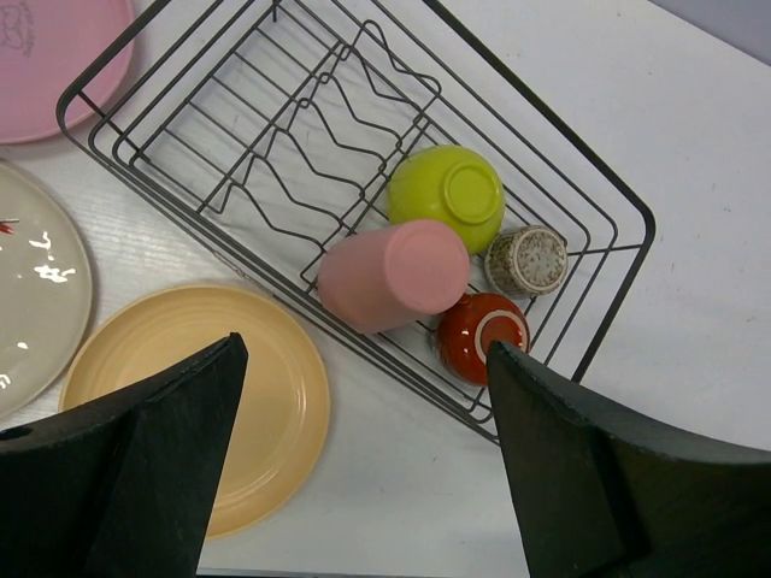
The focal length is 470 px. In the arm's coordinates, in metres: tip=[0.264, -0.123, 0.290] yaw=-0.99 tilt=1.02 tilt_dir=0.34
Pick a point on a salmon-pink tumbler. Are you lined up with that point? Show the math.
Salmon-pink tumbler: pixel (389, 277)
Going straight down, the gripper lands at: (262, 340)
Offset right in the image ~ 0.056 m
Offset up in the image ~ 0.040 m
Image right, in the arm's axes = (cos(yaw), sin(yaw)) = (cos(-0.99), sin(-0.99)) = (0.549, -0.836)
Image up, in the arm's axes = (-sin(yaw), cos(yaw)) = (0.836, 0.549)
Move = offset right * image right + offset up * image up = 0.056 * (0.549, -0.836) + 0.040 * (0.836, 0.549) = (0.064, -0.025) m
Target = tip + move = (0.264, -0.123) + (0.064, -0.025) = (0.328, -0.148) m
Distance to move = sqrt(0.064**2 + (-0.025)**2) = 0.069 m
Lined up (within 0.02 m)? 0.069 >= 0.02, so no
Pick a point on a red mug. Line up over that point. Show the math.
Red mug: pixel (483, 318)
Going straight down, the gripper lands at: (262, 340)
Offset right in the image ~ 0.166 m
Offset up in the image ~ 0.020 m
Image right, in the arm's axes = (cos(yaw), sin(yaw)) = (cos(-0.99), sin(-0.99)) = (0.549, -0.836)
Image up, in the arm's axes = (-sin(yaw), cos(yaw)) = (0.836, 0.549)
Move = offset right * image right + offset up * image up = 0.166 * (0.549, -0.836) + 0.020 * (0.836, 0.549) = (0.108, -0.128) m
Target = tip + move = (0.264, -0.123) + (0.108, -0.128) = (0.372, -0.251) m
Distance to move = sqrt(0.108**2 + (-0.128)**2) = 0.167 m
Lined up before moving (within 0.02 m)? 0.167 >= 0.02, so no
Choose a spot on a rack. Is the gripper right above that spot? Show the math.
Rack: pixel (266, 139)
Going straight down, the gripper lands at: (262, 340)
Offset right in the image ~ -0.004 m
Offset up in the image ~ 0.178 m
Image right, in the arm's axes = (cos(yaw), sin(yaw)) = (cos(-0.99), sin(-0.99)) = (0.549, -0.836)
Image up, in the arm's axes = (-sin(yaw), cos(yaw)) = (0.836, 0.549)
Move = offset right * image right + offset up * image up = -0.004 * (0.549, -0.836) + 0.178 * (0.836, 0.549) = (0.147, 0.101) m
Target = tip + move = (0.264, -0.123) + (0.147, 0.101) = (0.411, -0.022) m
Distance to move = sqrt(0.147**2 + 0.101**2) = 0.178 m
Lined up (within 0.02 m)? 0.178 >= 0.02, so no
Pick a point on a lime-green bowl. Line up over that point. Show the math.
Lime-green bowl: pixel (446, 183)
Going straight down, the gripper lands at: (262, 340)
Offset right in the image ~ 0.131 m
Offset up in the image ~ 0.129 m
Image right, in the arm's axes = (cos(yaw), sin(yaw)) = (cos(-0.99), sin(-0.99)) = (0.549, -0.836)
Image up, in the arm's axes = (-sin(yaw), cos(yaw)) = (0.836, 0.549)
Move = offset right * image right + offset up * image up = 0.131 * (0.549, -0.836) + 0.129 * (0.836, 0.549) = (0.180, -0.039) m
Target = tip + move = (0.264, -0.123) + (0.180, -0.039) = (0.444, -0.162) m
Distance to move = sqrt(0.180**2 + (-0.039)**2) = 0.184 m
Lined up before moving (within 0.02 m)? 0.184 >= 0.02, so no
